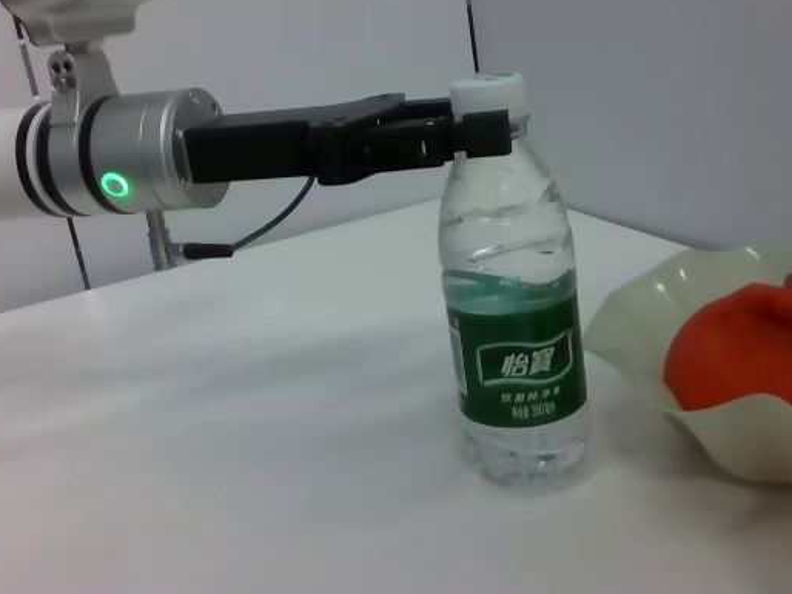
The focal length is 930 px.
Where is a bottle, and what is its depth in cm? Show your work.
Pixel: (507, 239)
Edge pixels: (490, 76), (529, 486)
Size in the image = √((529 - 490)² + (486 - 76)²) = 412 px
True size ≈ 18.0 cm
Distance from the camera = focal length · true size / size in the image = 930 · 18.0 / 412 = 40.6 cm
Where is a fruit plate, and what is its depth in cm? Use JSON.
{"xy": [754, 435], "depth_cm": 36.8}
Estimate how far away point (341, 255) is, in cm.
81.3
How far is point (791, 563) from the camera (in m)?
0.357
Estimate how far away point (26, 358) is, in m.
0.679
